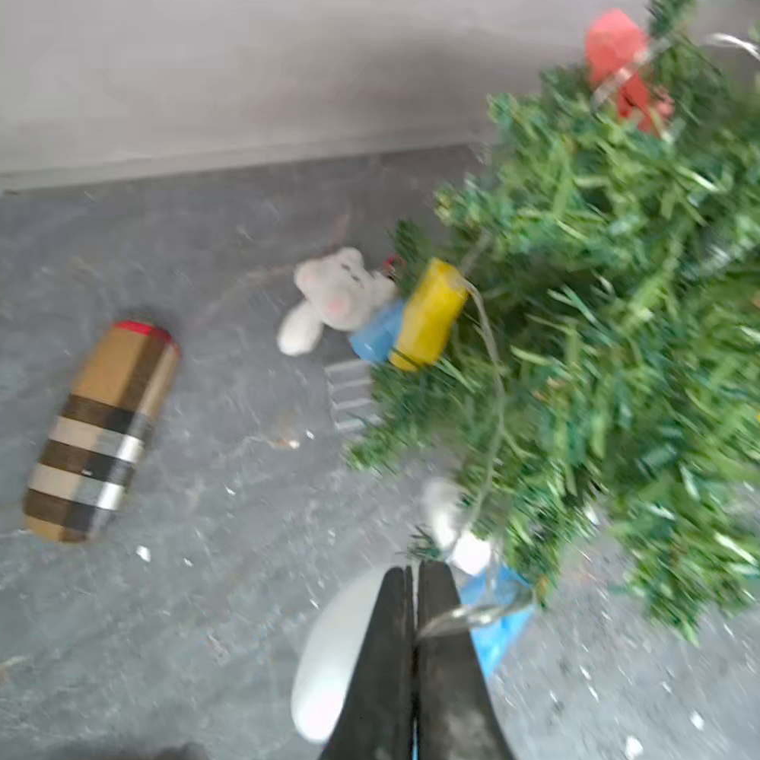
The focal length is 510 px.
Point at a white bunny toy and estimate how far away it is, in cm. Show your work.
Location: (345, 294)
Opposite edges: (311, 260), (343, 331)
Size in the image = √((343 − 311)² + (331 − 260)²) = 78 px
True size ≈ 6.7 cm
Distance from the camera = focal length × true size / size in the image = 510 × 6.7 / 78 = 43.8 cm
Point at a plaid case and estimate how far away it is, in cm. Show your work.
Location: (96, 442)
Opposite edges: (61, 414), (143, 451)
Size in the image = √((143 − 61)² + (451 − 414)²) = 90 px
True size ≈ 6.5 cm
Distance from the camera = focal length × true size / size in the image = 510 × 6.5 / 90 = 36.8 cm
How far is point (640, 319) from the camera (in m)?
0.158
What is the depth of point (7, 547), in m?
0.382
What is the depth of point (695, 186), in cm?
15.1
